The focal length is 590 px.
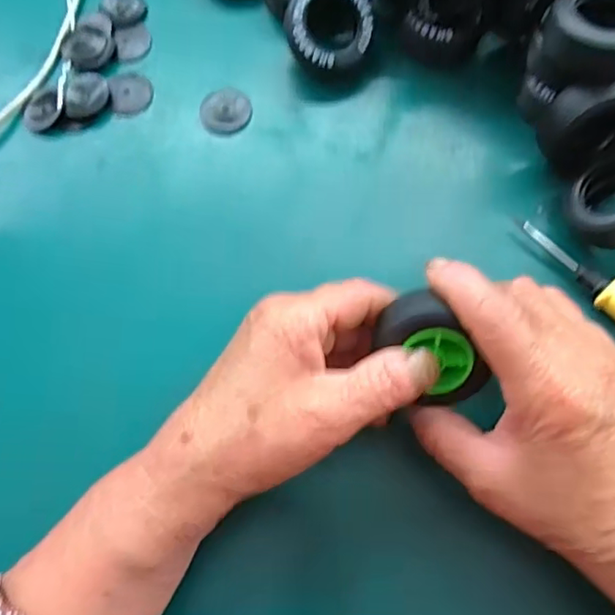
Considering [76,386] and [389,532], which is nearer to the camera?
[389,532]

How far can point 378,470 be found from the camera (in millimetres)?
282

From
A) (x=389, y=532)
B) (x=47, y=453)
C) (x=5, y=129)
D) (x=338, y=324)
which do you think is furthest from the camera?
(x=5, y=129)

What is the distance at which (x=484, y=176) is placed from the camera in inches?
12.63

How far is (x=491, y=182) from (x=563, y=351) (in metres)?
0.136

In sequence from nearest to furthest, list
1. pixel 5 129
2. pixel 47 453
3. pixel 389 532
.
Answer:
pixel 389 532 → pixel 47 453 → pixel 5 129

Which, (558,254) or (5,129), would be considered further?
(5,129)

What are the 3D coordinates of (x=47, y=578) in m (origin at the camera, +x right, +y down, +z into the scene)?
(-0.092, 0.096, 0.211)

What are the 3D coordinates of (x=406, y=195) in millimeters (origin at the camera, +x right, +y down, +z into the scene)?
(55, -62, 322)

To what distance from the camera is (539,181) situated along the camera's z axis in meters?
0.314

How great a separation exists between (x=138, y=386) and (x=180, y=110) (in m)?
0.158

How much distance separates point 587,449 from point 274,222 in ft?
0.622

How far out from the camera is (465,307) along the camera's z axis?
0.216 metres

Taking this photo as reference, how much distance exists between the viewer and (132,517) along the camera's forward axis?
0.211 m

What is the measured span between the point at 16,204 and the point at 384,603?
0.905ft

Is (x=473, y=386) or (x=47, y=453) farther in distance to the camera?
(x=47, y=453)

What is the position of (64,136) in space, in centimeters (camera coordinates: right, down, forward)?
(-13.7, -9.7, 34.1)

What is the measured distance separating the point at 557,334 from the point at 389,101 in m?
0.181

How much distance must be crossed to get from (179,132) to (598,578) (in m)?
0.295

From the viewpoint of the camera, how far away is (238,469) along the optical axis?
8.14 inches

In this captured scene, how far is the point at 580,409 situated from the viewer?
198 mm

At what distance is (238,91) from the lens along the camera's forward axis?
33.9 centimetres

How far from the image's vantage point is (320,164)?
0.324 meters
